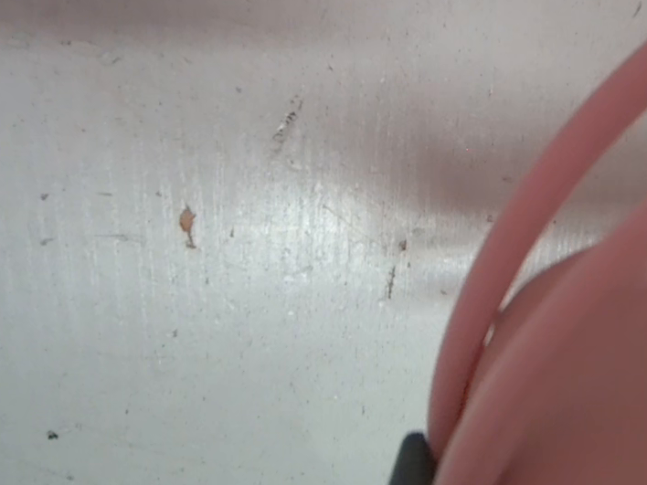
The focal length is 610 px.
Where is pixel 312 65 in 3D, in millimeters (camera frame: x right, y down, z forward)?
(-2, -40, 147)

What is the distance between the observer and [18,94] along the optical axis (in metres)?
0.145

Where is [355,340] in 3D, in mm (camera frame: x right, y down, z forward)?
(11, 25, 188)

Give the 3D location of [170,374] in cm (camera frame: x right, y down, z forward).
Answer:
(-3.9, 3.1, 18.6)

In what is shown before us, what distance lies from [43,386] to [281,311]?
0.202 ft

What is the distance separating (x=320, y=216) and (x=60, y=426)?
0.284 ft

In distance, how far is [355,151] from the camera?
0.521 feet

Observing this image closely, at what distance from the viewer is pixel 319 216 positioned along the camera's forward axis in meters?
0.167

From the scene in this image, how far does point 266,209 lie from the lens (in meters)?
0.164

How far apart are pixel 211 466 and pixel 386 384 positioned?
5.5 cm

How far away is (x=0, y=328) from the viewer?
17.4 centimetres

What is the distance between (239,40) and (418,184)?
5.8cm

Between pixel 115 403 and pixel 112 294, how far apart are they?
0.106 feet

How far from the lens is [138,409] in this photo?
0.626ft

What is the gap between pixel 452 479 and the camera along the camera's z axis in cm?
6.8

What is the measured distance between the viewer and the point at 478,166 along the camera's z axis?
16.4 centimetres

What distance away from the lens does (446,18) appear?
0.143m
